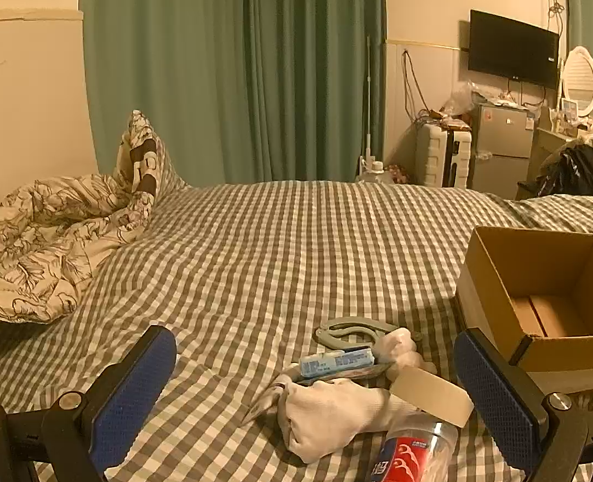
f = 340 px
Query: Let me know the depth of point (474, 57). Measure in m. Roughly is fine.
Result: 1.8
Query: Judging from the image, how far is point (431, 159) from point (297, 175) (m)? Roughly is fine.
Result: 1.0
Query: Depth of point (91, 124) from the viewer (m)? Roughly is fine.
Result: 0.7
